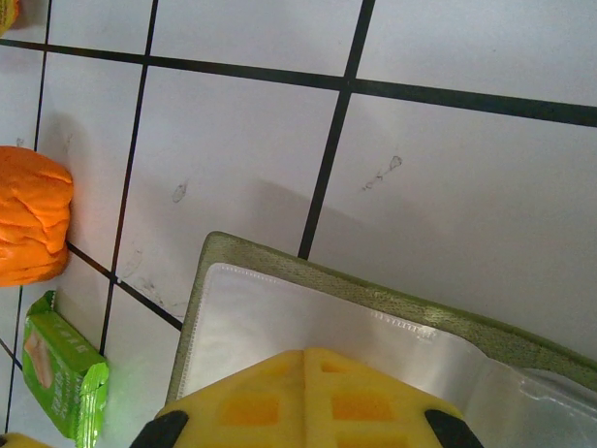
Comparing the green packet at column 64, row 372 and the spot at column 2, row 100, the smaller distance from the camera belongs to the green packet at column 64, row 372.
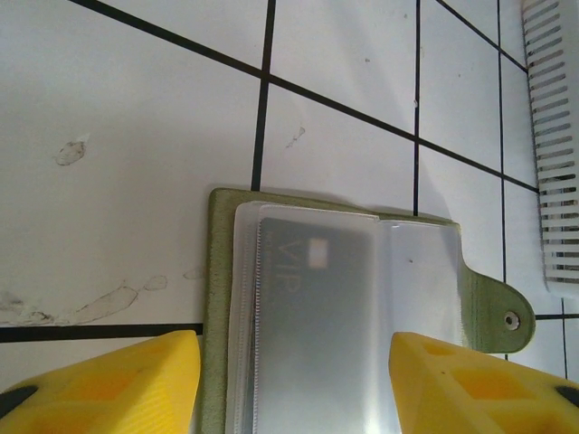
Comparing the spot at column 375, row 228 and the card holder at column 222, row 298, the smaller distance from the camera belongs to the card holder at column 222, row 298.
